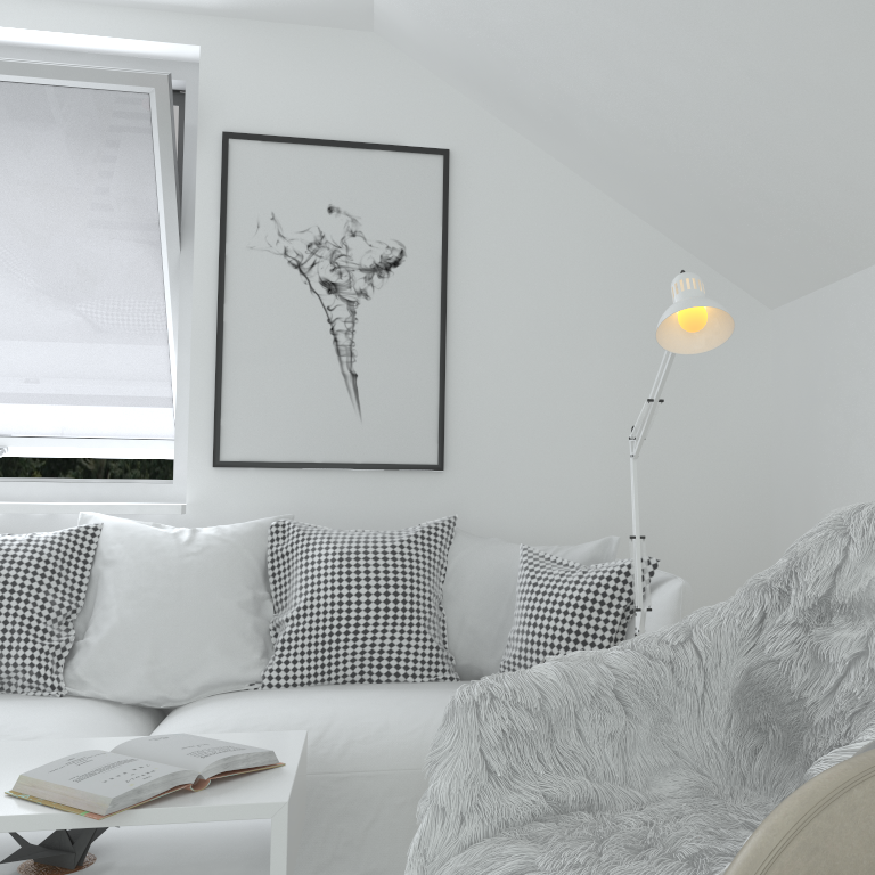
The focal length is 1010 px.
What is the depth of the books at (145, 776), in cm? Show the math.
Edge pixels: (7, 794), (282, 764)
Actual span: about 44.0 cm
Apparent span = sqrt((282 - 7)^2 + (794 - 764)^2) = 277 px
Depth = focal length * actual span / apparent span = 1010 * 44.0 / 277 = 160.4 cm
